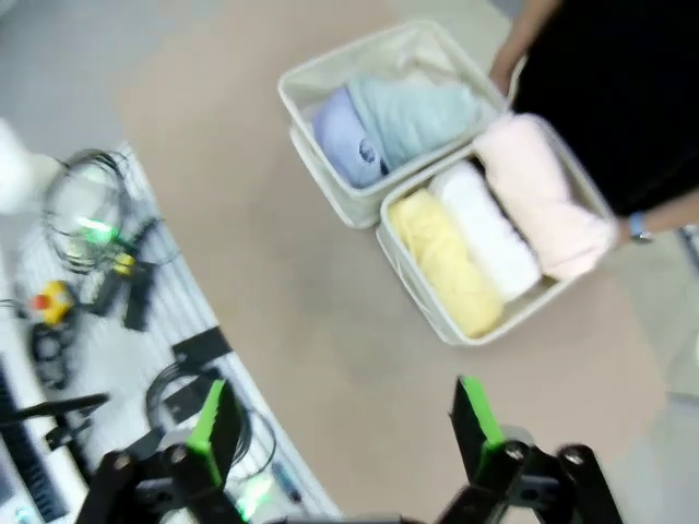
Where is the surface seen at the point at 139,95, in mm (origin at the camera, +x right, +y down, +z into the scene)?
(-442, -367, 691)

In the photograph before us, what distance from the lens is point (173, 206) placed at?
25.55 inches

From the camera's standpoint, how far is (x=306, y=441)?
1.885 ft

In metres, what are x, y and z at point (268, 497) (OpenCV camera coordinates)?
(-0.162, 0.448, 0.685)

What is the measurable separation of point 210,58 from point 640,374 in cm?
101.9

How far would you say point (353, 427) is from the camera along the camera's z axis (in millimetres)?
575

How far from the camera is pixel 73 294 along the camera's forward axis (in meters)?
0.77

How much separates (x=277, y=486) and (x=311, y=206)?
0.54 metres

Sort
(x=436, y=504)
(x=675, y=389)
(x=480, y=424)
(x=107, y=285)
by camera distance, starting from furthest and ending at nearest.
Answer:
1. (x=675, y=389)
2. (x=107, y=285)
3. (x=436, y=504)
4. (x=480, y=424)

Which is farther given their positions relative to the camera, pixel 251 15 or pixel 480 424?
pixel 251 15

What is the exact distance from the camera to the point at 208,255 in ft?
2.07

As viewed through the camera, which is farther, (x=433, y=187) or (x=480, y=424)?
(x=433, y=187)

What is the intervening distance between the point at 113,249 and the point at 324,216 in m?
0.51

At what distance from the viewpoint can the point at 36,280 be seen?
79.2 centimetres

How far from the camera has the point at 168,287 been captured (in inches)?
30.75

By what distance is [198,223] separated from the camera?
641 millimetres

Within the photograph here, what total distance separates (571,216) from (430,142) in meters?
0.21

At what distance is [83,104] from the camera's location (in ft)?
5.66

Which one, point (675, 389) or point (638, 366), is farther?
point (675, 389)

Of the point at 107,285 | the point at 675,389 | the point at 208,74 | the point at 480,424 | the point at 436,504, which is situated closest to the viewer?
the point at 480,424

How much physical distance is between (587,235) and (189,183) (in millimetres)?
634

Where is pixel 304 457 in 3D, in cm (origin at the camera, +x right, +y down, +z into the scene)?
(-7.2, 29.3, 57.0)

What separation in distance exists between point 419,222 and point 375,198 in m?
0.07
